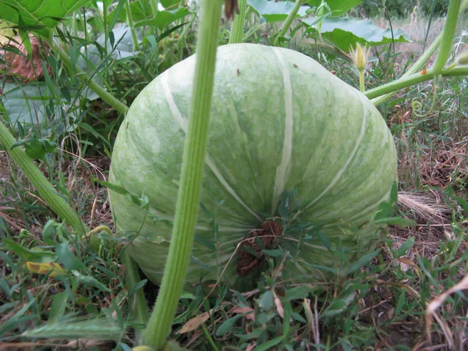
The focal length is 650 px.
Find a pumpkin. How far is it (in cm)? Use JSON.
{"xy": [257, 168], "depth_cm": 60.5}
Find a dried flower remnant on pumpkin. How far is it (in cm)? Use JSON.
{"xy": [251, 242], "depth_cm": 63.2}
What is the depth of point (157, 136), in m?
0.614
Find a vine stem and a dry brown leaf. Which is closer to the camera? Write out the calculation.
Vine stem: pixel (86, 78), depth ≈ 76.1 cm
Dry brown leaf: pixel (194, 322), depth ≈ 56.1 cm
Compare the depths: 56.1 < 76.1
Closer to the camera: dry brown leaf
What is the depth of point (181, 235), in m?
0.506
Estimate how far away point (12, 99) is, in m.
0.893
